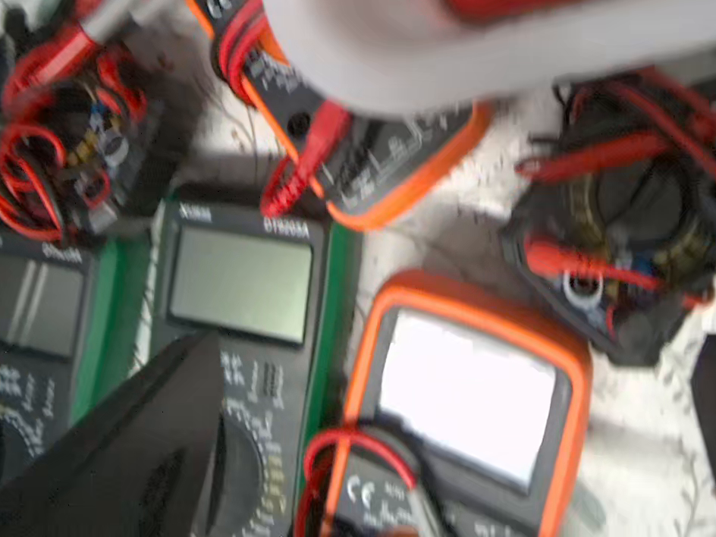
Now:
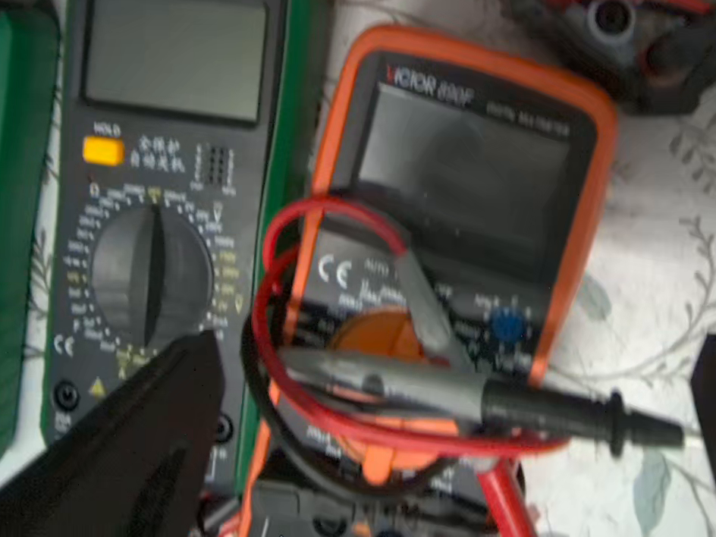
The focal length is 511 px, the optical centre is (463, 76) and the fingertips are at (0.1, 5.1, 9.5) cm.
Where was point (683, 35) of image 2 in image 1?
[640, 305]
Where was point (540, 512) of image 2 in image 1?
out of view
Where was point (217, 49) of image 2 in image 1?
[272, 280]
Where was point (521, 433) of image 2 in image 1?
out of view
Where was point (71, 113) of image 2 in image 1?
[159, 324]
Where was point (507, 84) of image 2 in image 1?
[497, 340]
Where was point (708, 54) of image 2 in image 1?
[662, 320]
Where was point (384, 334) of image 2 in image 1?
out of view
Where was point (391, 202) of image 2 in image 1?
[406, 433]
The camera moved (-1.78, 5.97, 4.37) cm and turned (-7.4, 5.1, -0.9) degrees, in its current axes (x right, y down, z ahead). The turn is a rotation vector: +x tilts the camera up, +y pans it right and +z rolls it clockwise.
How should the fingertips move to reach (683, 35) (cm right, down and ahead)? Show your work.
Same point in image 1: (640, 305)
Lens distortion: small, but non-square pixels can throw off triangulation
Depth ~ 14.3 cm
Right of the camera = (x - centre x) * depth / focal length = (683 - 463) * 14.3 / 511 = 6.2 cm
Down from the camera = (y - centre y) * depth / focal length = (35 - 76) * 14.3 / 511 = -1.1 cm
Offset = (right, down, depth) - fingertips = (6.2, -1.1, 14.3) - (0.1, 5.1, 9.5) = (6.1, -6.2, 4.8) cm
Would closing now pinch that exact spot? no
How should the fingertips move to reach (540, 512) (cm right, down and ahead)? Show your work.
Same point in image 1: out of view, so can't triangulate
Depth ~ 18.3 cm
Right of the camera ~ 2.8 cm
Down from the camera ~ 14.6 cm
Offset = (right, down, depth) - fingertips = (2.8, 14.6, 18.3) - (0.1, 5.1, 9.5) = (2.7, 9.5, 8.8) cm
Would closing now pinch that exact spot? no
